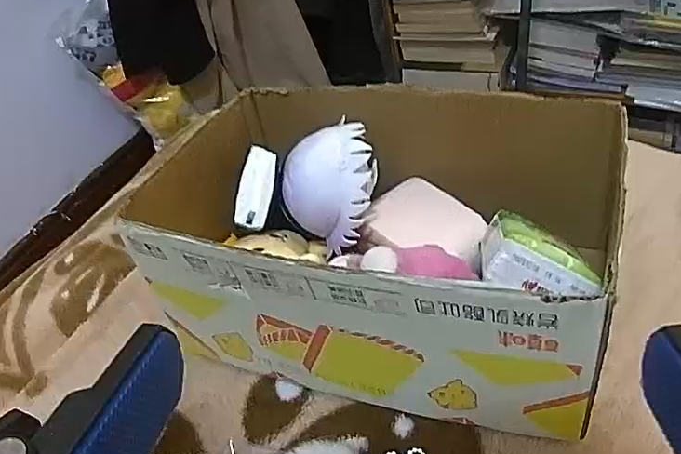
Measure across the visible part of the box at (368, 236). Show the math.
Physical size: about 18.0 cm
Endpoints: (347, 396), (389, 85)
Size in the image = sqrt((389 - 347)^2 + (396 - 85)^2) = 314 px
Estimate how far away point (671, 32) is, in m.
0.947
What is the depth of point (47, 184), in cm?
110.8
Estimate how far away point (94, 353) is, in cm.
34.9
